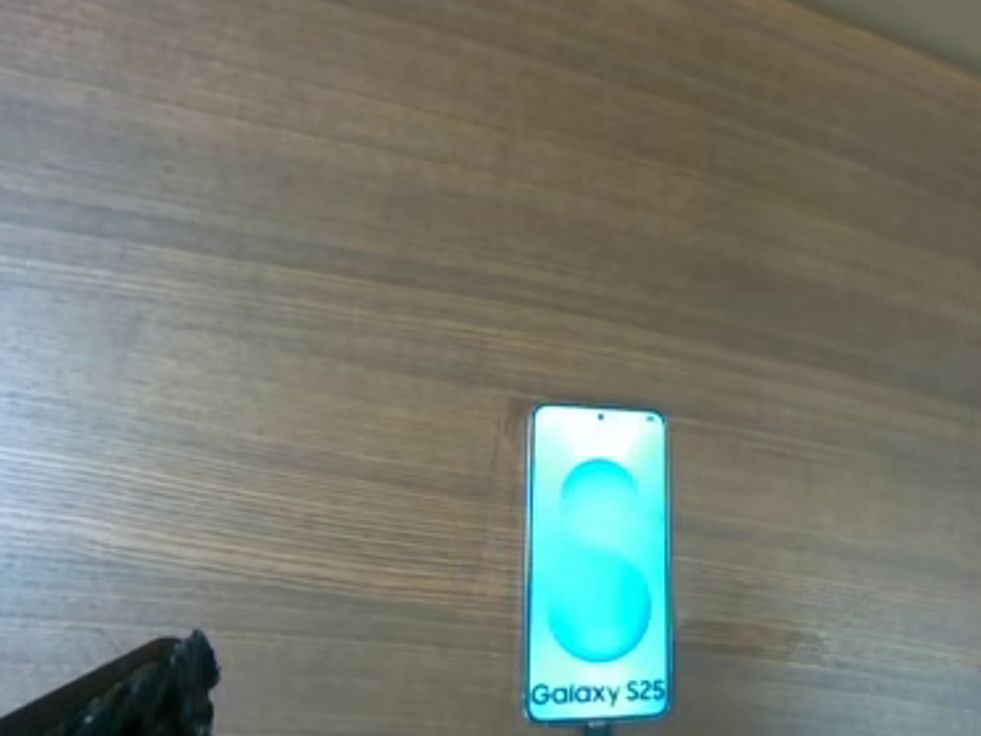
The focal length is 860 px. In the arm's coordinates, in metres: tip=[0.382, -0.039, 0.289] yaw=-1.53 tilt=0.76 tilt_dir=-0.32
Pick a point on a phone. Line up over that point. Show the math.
Phone: at (597, 550)
Going straight down, the gripper lands at: (388, 619)
Error right in the picture ≈ 0.093 m
Error up in the picture ≈ 0.033 m
Picture right, in the arm's axes = (cos(yaw), sin(yaw)) = (cos(-1.53), sin(-1.53)) = (0.041, -0.999)
Picture up, in the arm's axes = (-sin(yaw), cos(yaw)) = (0.999, 0.041)
Move = error right * picture right + error up * picture up = 0.093 * (0.041, -0.999) + 0.033 * (0.999, 0.041) = (0.037, -0.092) m
Target = tip + move = (0.382, -0.039) + (0.037, -0.092) = (0.419, -0.131) m
Length of the move = sqrt(0.037^2 + (-0.092)^2) = 0.099 m
Lined up to begin with (within 0.02 m)? 0.099 >= 0.02, so no
